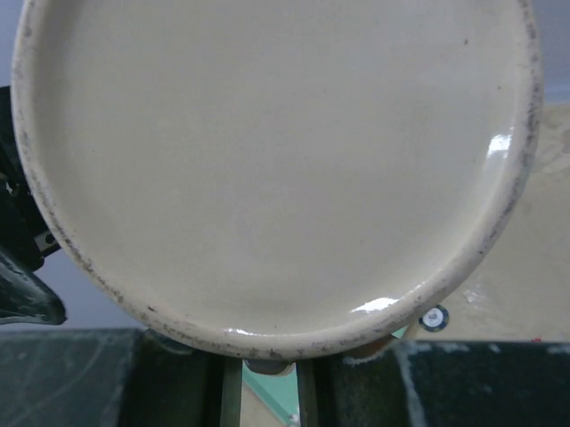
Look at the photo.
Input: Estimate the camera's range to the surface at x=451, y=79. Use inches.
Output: 3.2 in
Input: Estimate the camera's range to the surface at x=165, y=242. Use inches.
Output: 3.2 in
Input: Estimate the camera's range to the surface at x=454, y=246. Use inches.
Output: 3.1 in
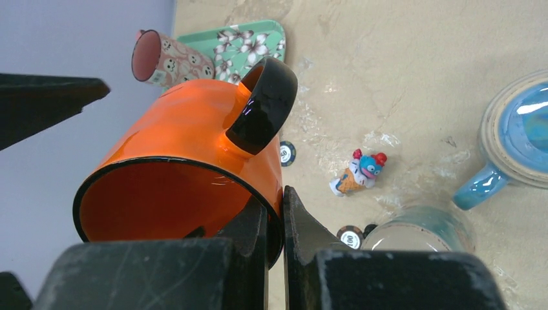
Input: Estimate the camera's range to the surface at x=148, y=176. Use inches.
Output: 5.9 in
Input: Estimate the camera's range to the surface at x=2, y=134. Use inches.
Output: 5.0 in
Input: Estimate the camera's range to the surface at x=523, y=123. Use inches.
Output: 7.6 in
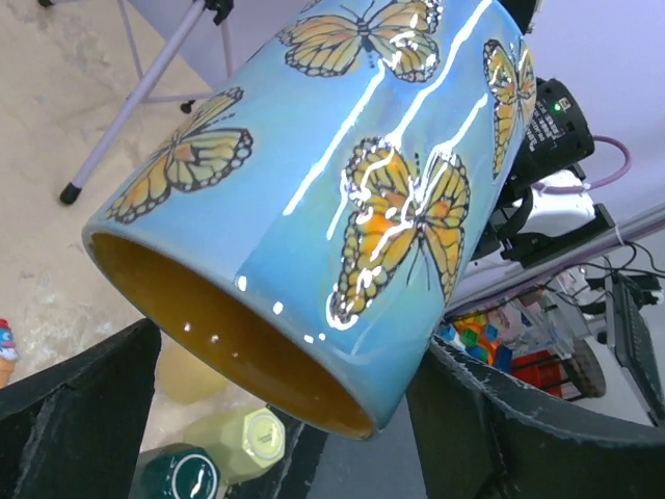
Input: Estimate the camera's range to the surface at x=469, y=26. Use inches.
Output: 4.6 in
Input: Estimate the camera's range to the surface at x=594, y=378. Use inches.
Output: 83.1 in
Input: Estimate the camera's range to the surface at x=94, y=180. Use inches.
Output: 23.6 in
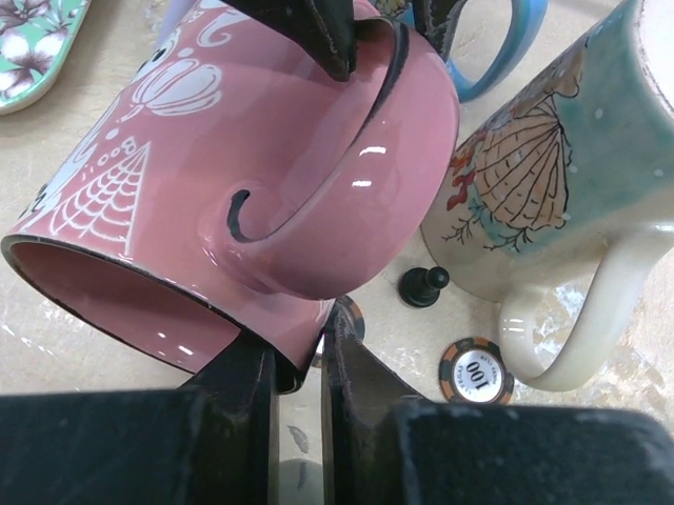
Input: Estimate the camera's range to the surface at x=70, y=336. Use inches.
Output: 8.1 in
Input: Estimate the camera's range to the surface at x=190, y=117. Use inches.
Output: 4.0 in
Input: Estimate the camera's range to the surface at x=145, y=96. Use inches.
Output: 4.3 in
